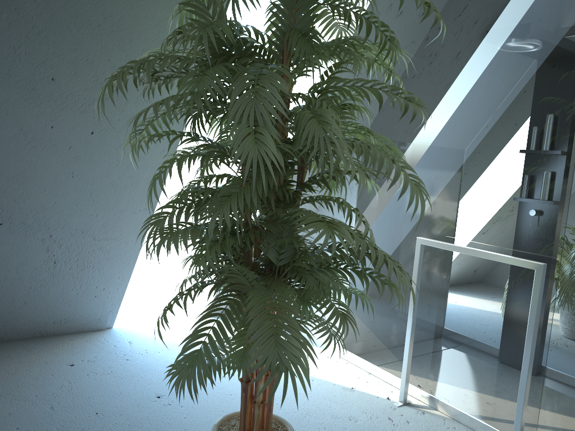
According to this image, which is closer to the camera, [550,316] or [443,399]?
[550,316]

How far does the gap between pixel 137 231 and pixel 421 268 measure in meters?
1.54

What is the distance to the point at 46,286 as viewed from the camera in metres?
2.73

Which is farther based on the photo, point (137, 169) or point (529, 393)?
point (137, 169)

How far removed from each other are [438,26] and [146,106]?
1496mm

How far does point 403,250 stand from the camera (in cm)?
269

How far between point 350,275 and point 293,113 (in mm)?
505

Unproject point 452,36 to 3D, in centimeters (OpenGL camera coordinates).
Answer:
(81, 88, -244)

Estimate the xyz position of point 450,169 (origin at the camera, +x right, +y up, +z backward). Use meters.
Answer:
(0.80, 0.23, -2.45)

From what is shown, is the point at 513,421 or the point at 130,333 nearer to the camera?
the point at 513,421

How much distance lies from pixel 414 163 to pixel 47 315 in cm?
226

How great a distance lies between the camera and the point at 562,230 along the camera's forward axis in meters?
2.01

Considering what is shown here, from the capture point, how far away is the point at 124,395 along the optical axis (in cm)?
239

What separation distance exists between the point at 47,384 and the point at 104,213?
2.88ft

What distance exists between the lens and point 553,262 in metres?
2.04

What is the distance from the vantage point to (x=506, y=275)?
7.25 ft

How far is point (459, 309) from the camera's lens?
2407mm

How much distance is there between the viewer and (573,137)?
1.98 m

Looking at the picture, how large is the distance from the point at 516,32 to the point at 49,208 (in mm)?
2269

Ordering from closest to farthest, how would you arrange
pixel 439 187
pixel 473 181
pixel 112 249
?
pixel 473 181, pixel 439 187, pixel 112 249

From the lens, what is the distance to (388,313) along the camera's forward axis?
2775mm

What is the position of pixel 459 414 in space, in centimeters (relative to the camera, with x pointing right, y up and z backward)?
(83, -96, -240)

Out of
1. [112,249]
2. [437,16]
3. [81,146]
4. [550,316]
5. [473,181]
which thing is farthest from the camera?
[112,249]
